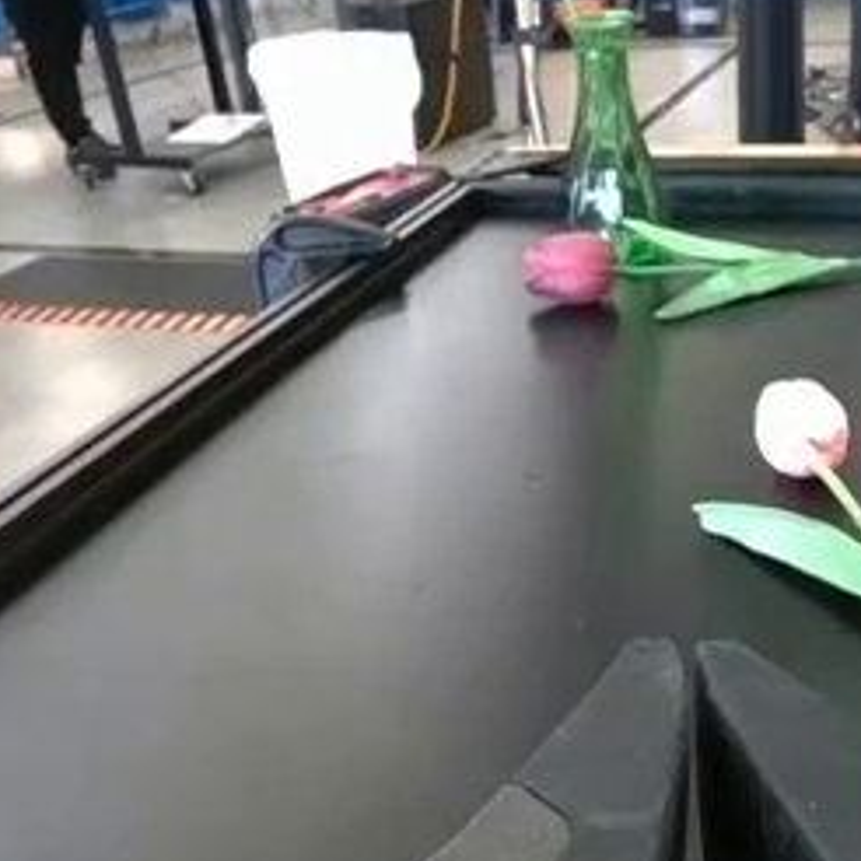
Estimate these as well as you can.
Shifting the leaf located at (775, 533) which way, left or right in the camera view, would widen the horizontal gap between it and the green vase?
right
If you covered the half of the photo that does show the leaf, which half would stay visible, left or right?
left
Treated as a south-up map, would the leaf lie to the south of the green vase?
no
First claim: the leaf is closer to the camera than the green vase. Second claim: the green vase is closer to the camera than the leaf. Which should be accepted, the first claim or the second claim?
the first claim
Would an on-camera flash light the leaf more strongly than the green vase?
yes
